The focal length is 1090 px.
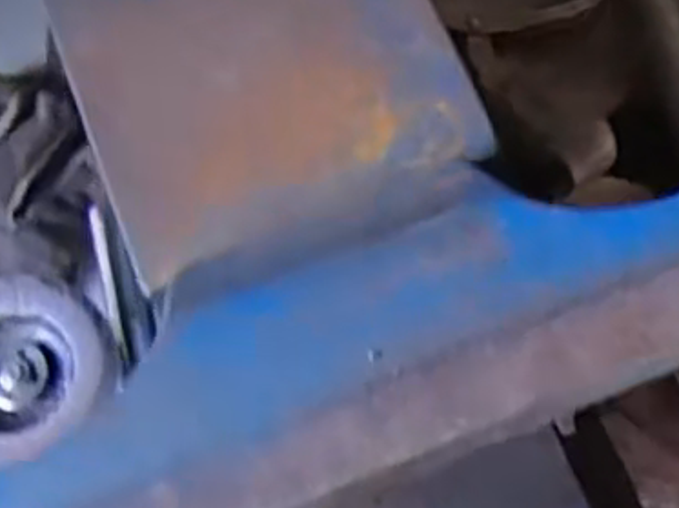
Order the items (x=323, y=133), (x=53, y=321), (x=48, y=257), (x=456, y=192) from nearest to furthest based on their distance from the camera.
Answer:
(x=456, y=192) < (x=323, y=133) < (x=53, y=321) < (x=48, y=257)

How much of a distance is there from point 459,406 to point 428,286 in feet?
0.14

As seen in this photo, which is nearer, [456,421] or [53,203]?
[456,421]

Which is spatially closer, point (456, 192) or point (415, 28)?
point (456, 192)

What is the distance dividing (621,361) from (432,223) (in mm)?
78

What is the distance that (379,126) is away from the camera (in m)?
0.44

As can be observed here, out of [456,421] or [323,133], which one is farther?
[323,133]

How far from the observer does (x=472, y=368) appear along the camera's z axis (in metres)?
0.32

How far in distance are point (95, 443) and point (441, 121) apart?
185mm

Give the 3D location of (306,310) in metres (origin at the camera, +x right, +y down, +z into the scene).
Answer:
(-0.010, 0.018, 0.352)

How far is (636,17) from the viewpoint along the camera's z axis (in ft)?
2.06

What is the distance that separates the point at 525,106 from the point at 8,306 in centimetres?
29.0

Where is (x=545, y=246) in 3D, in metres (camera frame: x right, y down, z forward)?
(0.065, -0.002, 0.342)

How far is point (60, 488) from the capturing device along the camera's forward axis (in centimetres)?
33.4

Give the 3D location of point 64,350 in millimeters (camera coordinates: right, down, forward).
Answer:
(-127, 45, 518)

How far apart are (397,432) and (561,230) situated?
8.6 cm

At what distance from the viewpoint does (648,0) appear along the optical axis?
2.081ft

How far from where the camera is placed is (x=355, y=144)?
43.8 cm

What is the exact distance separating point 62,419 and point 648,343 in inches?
11.47

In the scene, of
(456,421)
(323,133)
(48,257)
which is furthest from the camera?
(48,257)

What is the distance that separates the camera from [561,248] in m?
0.34

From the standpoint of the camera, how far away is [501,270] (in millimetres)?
340

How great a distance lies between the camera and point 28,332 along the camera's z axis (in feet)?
1.72
